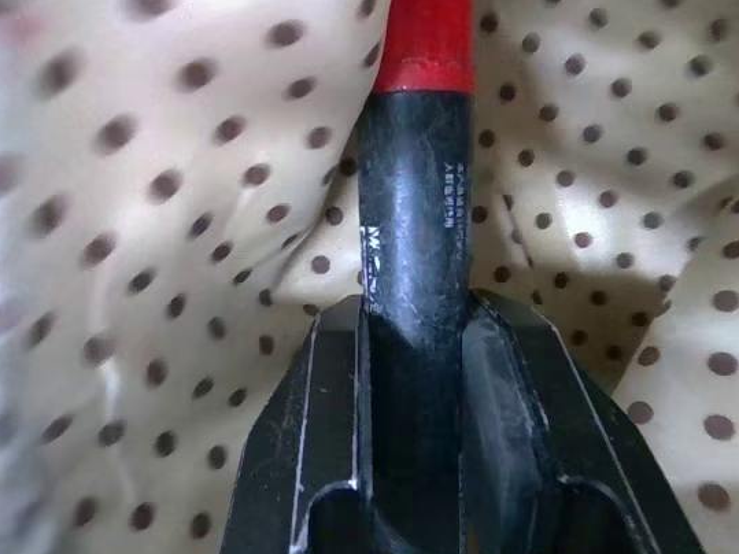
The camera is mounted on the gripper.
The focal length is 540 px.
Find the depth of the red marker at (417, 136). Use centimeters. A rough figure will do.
Estimated at 8 cm.

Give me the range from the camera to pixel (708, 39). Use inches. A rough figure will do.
Depth: 4 in.

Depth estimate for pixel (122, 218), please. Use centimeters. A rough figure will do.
7 cm or so.

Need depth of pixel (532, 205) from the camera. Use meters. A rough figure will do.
Roughly 0.12 m.

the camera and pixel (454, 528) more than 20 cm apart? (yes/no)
no

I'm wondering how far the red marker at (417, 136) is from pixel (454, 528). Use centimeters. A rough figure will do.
I get 6 cm.

